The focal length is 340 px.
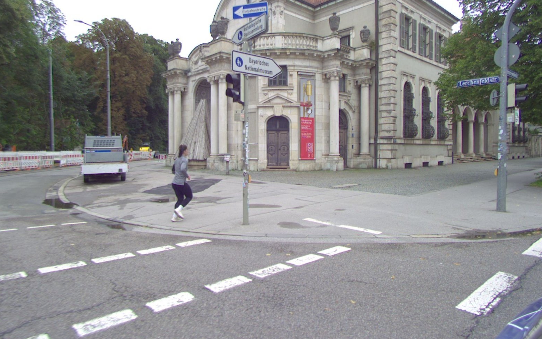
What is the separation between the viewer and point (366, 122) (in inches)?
955

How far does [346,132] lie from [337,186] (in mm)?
11002

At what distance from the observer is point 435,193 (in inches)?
477

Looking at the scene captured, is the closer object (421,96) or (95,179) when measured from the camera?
(95,179)

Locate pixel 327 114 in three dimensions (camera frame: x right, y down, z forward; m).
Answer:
(3.60, -3.38, 22.30)

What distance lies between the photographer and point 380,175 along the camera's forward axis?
19322 millimetres

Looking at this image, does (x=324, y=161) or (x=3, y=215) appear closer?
(x=3, y=215)

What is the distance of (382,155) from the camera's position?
79.6 ft

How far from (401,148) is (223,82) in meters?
13.1

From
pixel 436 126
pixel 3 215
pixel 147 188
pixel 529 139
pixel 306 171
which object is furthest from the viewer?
pixel 529 139

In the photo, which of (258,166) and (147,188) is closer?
(147,188)

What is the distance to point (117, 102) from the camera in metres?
53.5

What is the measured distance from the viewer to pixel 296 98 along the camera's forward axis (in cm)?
2110

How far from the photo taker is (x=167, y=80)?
26.3 metres

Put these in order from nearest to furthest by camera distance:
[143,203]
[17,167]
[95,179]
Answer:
[143,203] → [95,179] → [17,167]

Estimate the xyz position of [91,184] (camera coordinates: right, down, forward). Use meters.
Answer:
(-8.49, 0.69, 15.65)

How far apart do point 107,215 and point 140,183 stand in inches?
287

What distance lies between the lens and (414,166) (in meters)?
25.7

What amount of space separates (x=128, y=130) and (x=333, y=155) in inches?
1837

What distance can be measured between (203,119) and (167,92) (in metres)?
4.97

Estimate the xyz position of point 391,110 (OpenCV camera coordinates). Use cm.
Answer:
(802, -377, 2362)

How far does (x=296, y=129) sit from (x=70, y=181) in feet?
42.6

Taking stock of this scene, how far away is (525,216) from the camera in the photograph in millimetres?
8722
